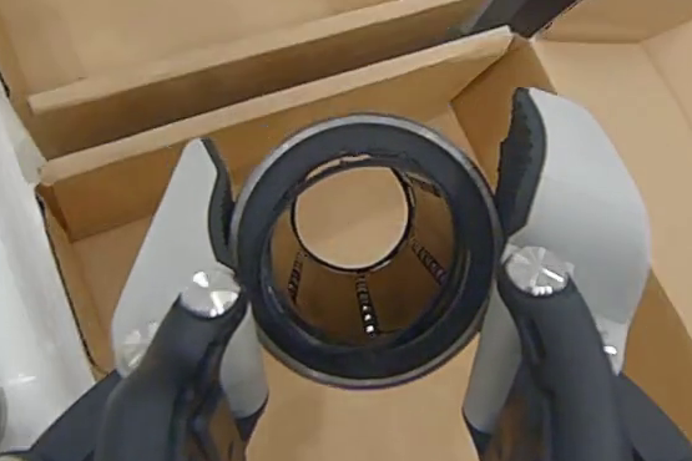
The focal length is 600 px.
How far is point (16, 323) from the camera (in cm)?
23.1
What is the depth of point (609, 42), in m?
0.381
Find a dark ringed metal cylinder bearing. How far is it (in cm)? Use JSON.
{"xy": [359, 358], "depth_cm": 11.0}
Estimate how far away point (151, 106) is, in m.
0.229
